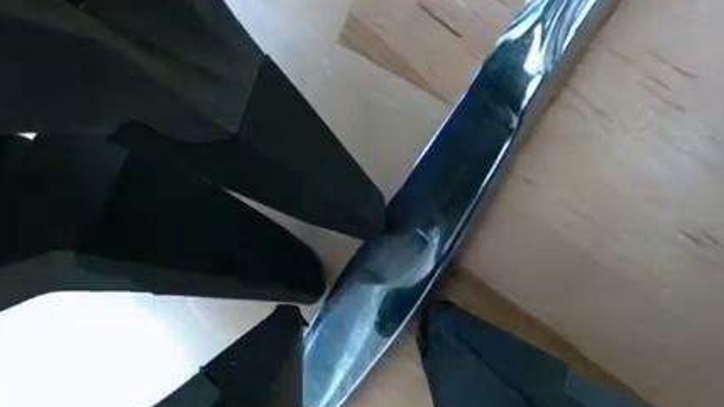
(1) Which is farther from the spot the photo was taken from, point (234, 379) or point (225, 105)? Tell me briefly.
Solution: Point (225, 105) is deeper.
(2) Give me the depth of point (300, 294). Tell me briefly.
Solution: Point (300, 294) sits about 120mm away.
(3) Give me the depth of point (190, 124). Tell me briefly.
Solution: About 87mm.
